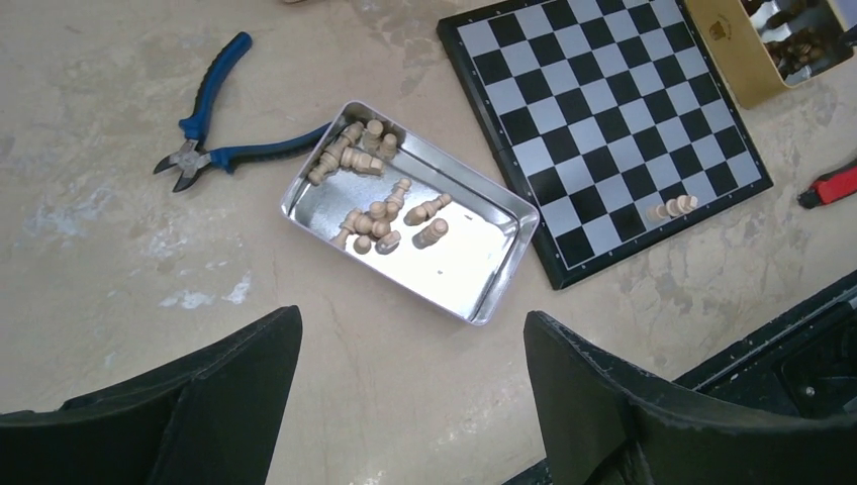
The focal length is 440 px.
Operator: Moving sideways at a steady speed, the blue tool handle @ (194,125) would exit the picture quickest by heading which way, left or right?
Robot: Left
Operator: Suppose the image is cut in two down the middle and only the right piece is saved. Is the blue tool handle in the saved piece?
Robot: No
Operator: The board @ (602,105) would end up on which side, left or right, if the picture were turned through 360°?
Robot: Right
